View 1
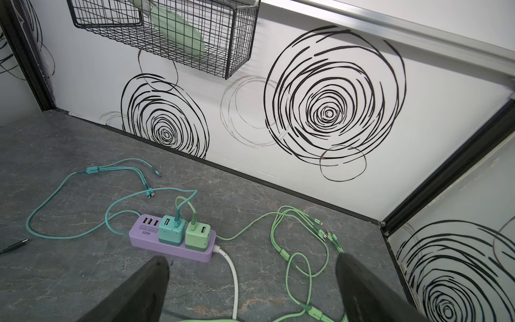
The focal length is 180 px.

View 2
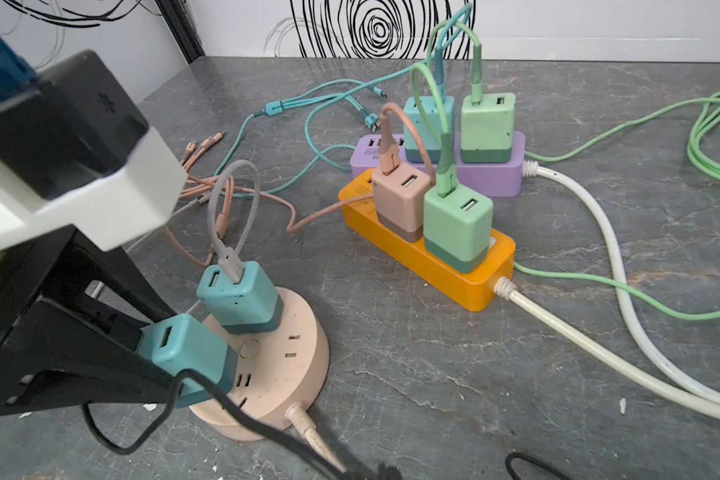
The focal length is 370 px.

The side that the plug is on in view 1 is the left.
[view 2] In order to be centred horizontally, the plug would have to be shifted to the right.
